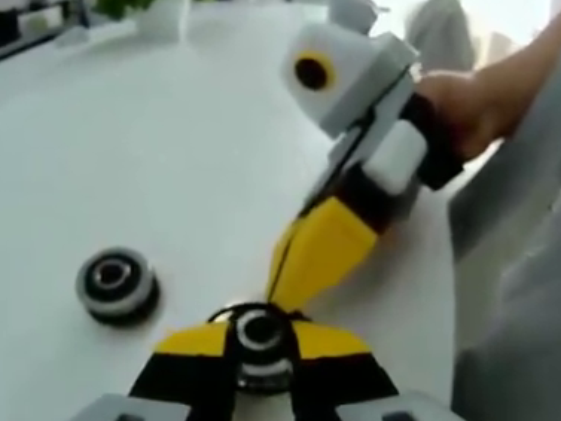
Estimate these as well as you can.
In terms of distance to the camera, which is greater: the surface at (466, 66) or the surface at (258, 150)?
the surface at (466, 66)
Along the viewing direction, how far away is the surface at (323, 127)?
20.6 cm
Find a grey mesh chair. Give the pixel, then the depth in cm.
can't see any grey mesh chair
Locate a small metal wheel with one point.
(259, 333)
